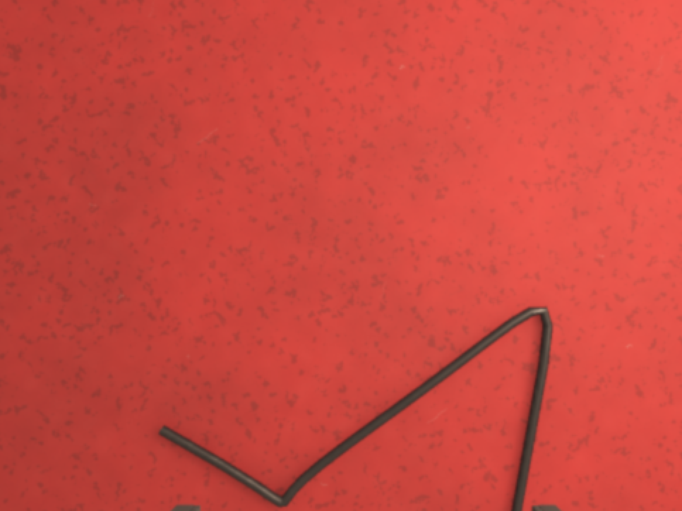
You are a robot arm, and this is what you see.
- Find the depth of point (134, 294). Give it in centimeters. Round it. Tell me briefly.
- I'd estimate 28 centimetres.
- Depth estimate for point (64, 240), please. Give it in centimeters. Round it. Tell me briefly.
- Its depth is about 29 centimetres.
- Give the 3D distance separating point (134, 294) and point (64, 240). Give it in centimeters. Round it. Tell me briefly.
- I get 4 centimetres.
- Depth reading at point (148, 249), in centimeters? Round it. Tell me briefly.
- 28 centimetres, roughly.
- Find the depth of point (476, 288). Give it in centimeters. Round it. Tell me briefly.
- 28 centimetres.
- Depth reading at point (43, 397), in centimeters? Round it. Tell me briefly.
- That's 28 centimetres.
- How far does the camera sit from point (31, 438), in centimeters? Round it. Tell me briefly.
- Depth: 28 centimetres.
